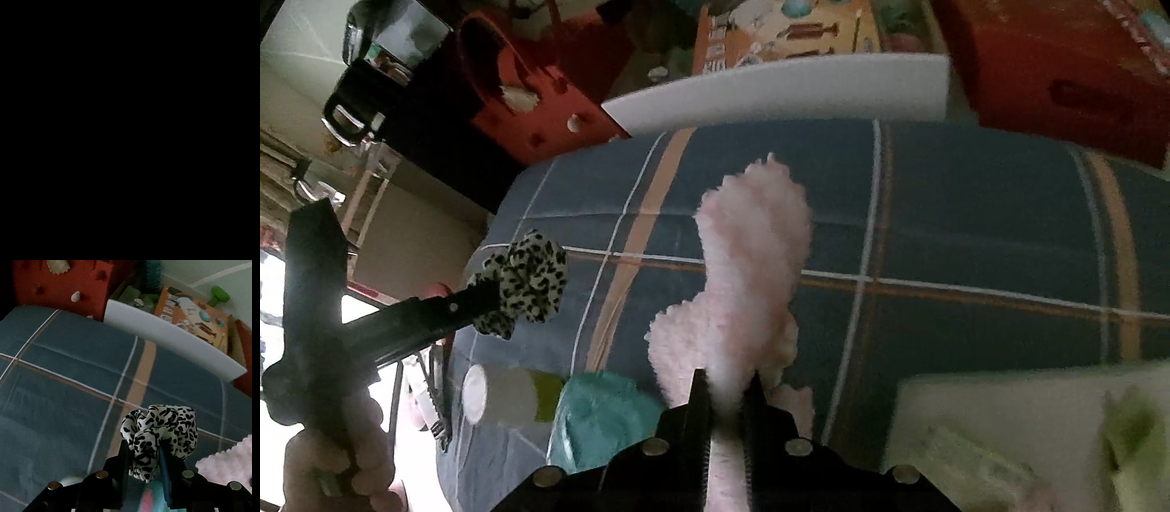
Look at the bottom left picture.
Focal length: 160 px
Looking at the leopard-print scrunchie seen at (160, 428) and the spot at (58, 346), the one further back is the spot at (58, 346).
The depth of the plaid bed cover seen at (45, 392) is 9.1 inches.
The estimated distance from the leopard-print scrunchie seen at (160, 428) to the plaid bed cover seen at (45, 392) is 7.7 inches.
